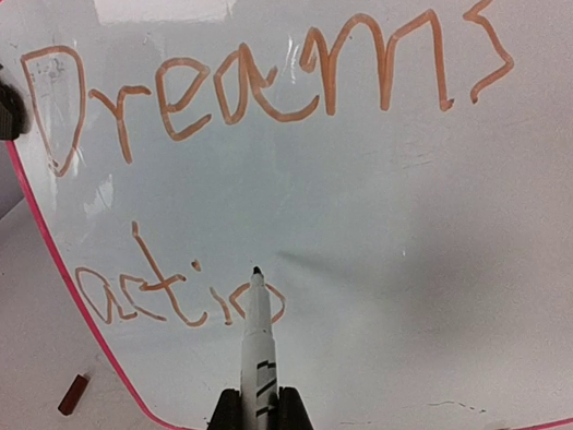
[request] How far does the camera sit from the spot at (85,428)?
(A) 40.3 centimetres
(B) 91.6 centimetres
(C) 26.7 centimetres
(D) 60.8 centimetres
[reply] (C)
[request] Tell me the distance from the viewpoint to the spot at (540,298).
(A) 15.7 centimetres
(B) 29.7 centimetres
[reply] (A)
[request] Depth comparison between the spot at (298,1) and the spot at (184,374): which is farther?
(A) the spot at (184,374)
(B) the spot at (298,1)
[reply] (A)
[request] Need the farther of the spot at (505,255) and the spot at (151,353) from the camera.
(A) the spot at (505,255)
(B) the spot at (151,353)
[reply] (B)
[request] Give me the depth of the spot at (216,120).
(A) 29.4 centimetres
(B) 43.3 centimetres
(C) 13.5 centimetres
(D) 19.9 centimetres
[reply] (C)
